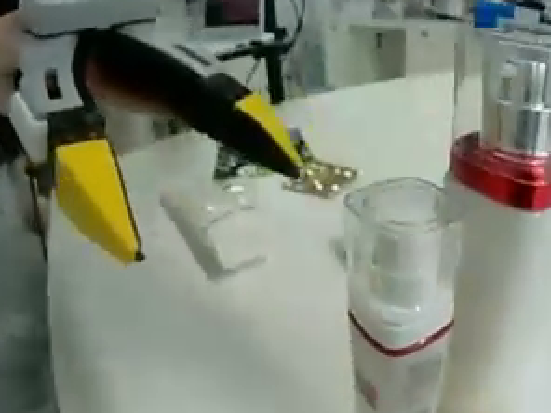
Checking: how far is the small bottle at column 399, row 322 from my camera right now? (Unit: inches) 4.0
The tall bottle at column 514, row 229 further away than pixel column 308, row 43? no
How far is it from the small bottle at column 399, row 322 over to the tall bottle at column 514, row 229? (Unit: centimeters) 4.4
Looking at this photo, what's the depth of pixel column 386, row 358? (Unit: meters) 0.108
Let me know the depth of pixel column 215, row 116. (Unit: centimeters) 19.2
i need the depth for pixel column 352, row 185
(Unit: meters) 0.393
